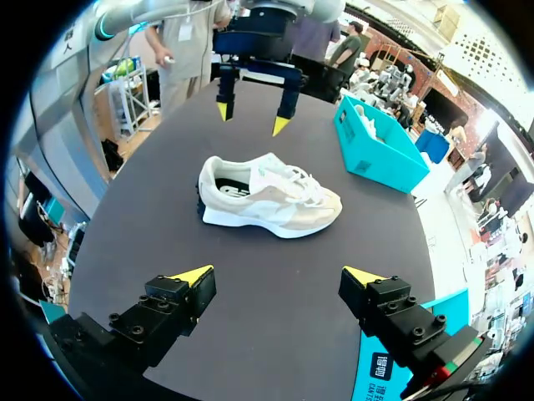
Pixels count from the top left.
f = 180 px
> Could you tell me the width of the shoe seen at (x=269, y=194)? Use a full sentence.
The shoe seen at (x=269, y=194) is approximately 12.5 cm in width.
